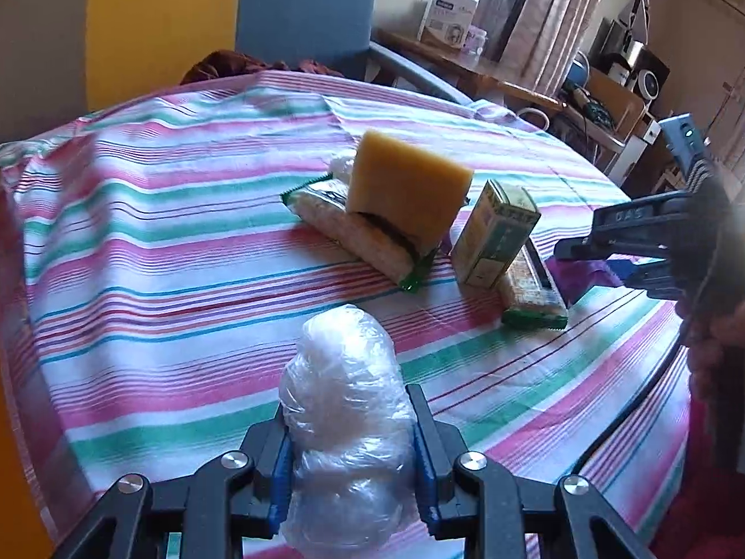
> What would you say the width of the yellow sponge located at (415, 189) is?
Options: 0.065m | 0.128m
0.065m
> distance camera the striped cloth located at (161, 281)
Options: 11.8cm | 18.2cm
18.2cm
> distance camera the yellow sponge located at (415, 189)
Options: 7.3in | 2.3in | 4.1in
7.3in
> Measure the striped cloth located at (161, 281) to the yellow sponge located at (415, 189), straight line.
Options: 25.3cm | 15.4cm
15.4cm
